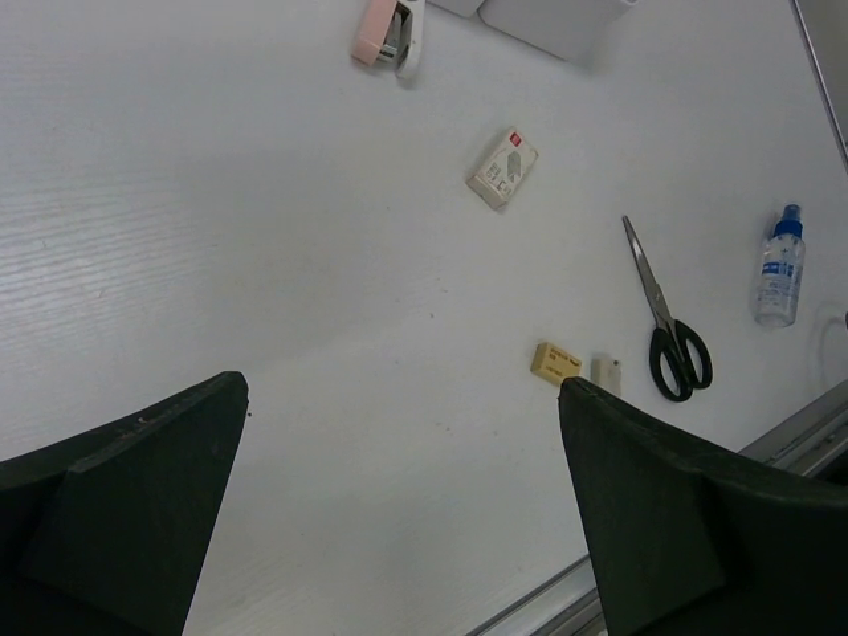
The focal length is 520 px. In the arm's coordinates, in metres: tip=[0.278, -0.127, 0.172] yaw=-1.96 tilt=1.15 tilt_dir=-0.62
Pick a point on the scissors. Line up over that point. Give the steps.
Scissors: pixel (667, 322)
Where the gripper would land: (283, 409)
Error right in the image ≈ 0.303 m
Error up in the image ≈ 0.077 m
Image right, in the arm's axes = (cos(yaw), sin(yaw)) = (cos(-1.96), sin(-1.96)) = (-0.379, -0.925)
Image up, in the arm's axes = (-sin(yaw), cos(yaw)) = (0.925, -0.379)
Move = error right × image right + error up × image up = 0.303 × (-0.379, -0.925) + 0.077 × (0.925, -0.379) = (-0.044, -0.309) m
Goal = tip + move = (0.278, -0.127) + (-0.044, -0.309) = (0.234, -0.436) m
Length of the move = √((-0.044)² + (-0.309)²) = 0.312 m
Lined up before moving (within 0.02 m)? 0.312 ≥ 0.02, so no
